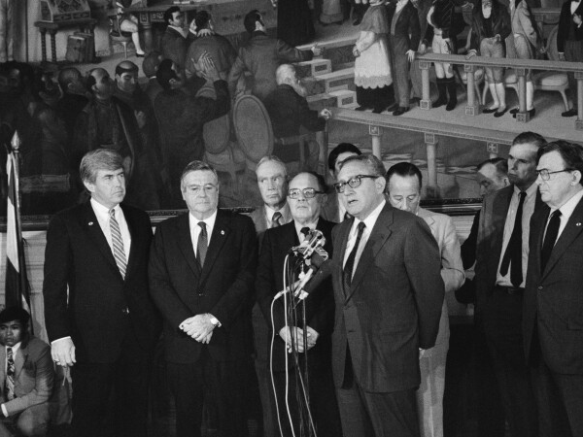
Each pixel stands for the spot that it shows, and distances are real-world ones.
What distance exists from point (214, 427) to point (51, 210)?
2289 millimetres

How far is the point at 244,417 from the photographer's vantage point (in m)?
3.55

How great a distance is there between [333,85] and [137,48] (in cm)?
160

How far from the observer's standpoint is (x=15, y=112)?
617 cm

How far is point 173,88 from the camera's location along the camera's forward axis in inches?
229

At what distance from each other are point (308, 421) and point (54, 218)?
1.66 meters

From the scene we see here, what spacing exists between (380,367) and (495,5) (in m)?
3.24

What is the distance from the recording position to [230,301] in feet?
11.5

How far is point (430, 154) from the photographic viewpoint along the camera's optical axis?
5286mm

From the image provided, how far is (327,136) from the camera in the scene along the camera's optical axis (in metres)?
5.52

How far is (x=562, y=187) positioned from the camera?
2.98 metres

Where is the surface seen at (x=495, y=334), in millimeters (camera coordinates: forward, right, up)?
(3562, 1001, -570)

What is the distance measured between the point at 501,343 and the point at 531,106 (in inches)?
86.8

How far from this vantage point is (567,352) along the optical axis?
9.47ft

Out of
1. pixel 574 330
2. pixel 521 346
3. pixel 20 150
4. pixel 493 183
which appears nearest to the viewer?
pixel 574 330

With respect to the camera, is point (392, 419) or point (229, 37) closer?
point (392, 419)

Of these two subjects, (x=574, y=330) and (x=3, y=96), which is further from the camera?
(x=3, y=96)

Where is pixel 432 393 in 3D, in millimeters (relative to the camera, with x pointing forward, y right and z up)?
(3723, 725, -900)

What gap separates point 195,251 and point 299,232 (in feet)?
1.69

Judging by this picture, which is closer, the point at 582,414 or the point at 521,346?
the point at 582,414

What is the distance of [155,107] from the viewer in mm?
5844

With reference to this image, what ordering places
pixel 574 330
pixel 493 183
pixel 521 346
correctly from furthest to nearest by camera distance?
pixel 493 183 > pixel 521 346 > pixel 574 330

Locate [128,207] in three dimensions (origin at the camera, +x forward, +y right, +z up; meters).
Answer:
(3.78, -0.82, 0.05)
